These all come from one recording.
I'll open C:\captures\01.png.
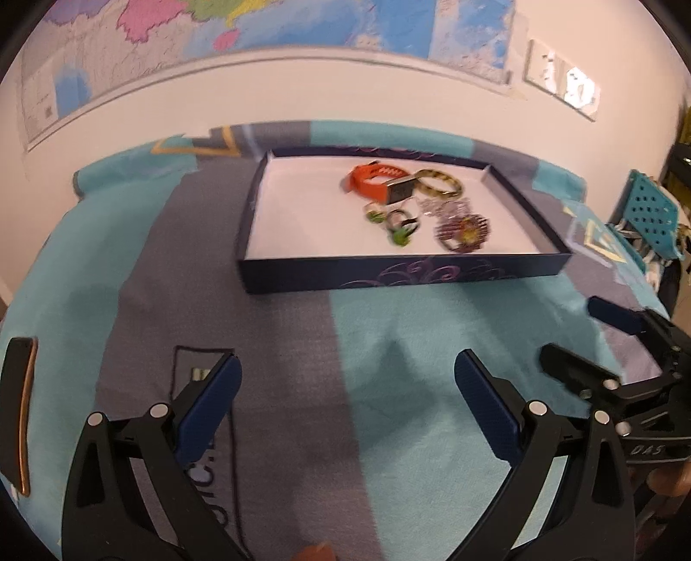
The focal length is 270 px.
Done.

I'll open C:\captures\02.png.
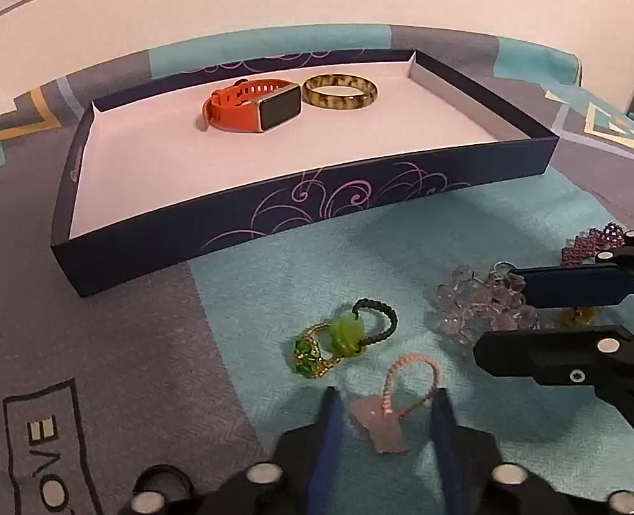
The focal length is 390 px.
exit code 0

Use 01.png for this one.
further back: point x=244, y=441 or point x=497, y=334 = point x=497, y=334
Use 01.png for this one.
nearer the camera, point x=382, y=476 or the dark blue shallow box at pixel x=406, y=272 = point x=382, y=476
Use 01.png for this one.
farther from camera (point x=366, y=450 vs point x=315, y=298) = point x=315, y=298
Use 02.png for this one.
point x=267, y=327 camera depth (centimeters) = 14.9
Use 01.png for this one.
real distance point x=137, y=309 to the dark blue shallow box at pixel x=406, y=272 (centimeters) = 19.8
